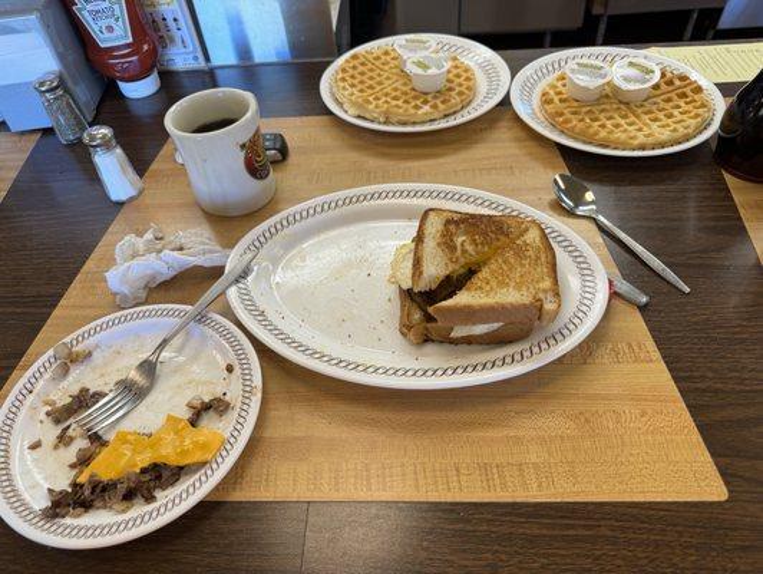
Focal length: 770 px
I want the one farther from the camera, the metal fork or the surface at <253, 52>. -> the surface at <253, 52>
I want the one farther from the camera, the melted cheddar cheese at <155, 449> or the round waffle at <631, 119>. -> the round waffle
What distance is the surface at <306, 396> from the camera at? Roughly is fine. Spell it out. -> five hundred sixty-two millimetres
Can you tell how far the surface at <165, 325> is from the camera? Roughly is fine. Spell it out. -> six hundred millimetres
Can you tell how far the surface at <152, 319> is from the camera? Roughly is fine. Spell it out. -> six hundred one millimetres
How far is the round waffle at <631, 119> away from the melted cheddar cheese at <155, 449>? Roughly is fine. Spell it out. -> five hundred forty-eight millimetres
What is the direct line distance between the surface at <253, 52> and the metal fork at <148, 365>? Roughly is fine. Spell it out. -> five hundred eighteen millimetres
